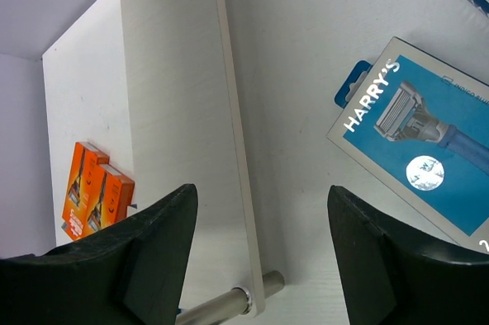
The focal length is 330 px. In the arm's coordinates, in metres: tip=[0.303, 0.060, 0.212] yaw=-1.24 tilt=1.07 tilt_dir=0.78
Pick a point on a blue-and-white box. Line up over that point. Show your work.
Blue-and-white box: at (439, 136)
Going straight down, the gripper lands at: (382, 173)
Error right in the image ≈ 0.046 m
Error up in the image ≈ 0.031 m
Image right, in the arm's axes = (cos(yaw), sin(yaw)) = (cos(-1.24), sin(-1.24)) = (0.325, -0.946)
Image up, in the arm's axes = (-sin(yaw), cos(yaw)) = (0.946, 0.325)
Move = error right × image right + error up × image up = 0.046 × (0.325, -0.946) + 0.031 × (0.946, 0.325) = (0.044, -0.033) m
Goal = tip + move = (0.303, 0.060) + (0.044, -0.033) = (0.347, 0.027) m
Distance to move = √(0.044² + (-0.033)²) = 0.055 m
Lined up to begin with (within 0.02 m)? 0.055 ≥ 0.02, so no
